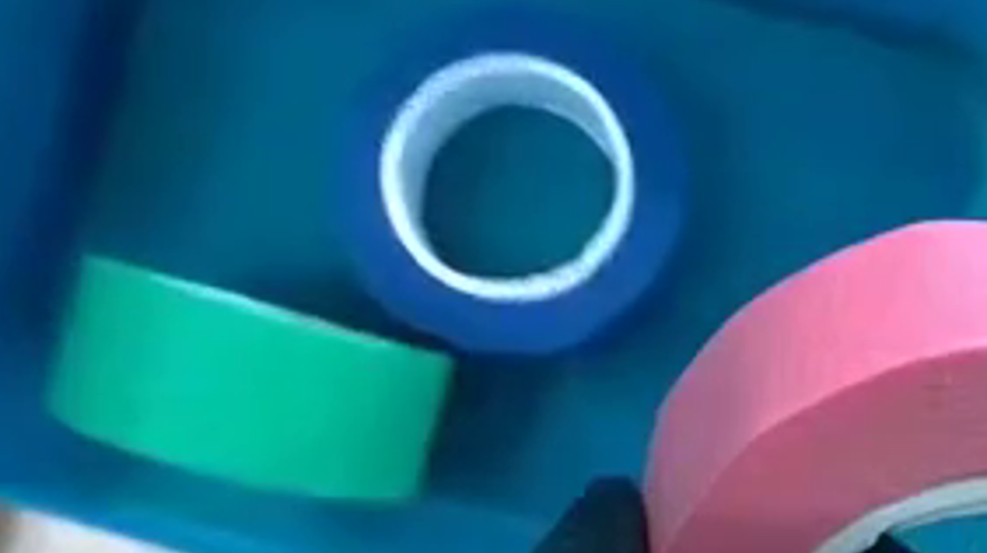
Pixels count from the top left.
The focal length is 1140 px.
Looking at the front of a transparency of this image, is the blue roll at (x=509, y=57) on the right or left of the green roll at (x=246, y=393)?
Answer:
Right.
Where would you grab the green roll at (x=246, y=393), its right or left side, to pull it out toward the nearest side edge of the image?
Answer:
Left.
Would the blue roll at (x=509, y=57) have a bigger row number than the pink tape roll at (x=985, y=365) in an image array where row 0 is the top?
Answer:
No.
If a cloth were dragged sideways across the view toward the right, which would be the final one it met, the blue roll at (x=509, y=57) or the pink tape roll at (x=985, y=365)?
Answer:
The pink tape roll.
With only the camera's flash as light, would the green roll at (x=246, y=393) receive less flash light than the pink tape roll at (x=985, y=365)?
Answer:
Yes.
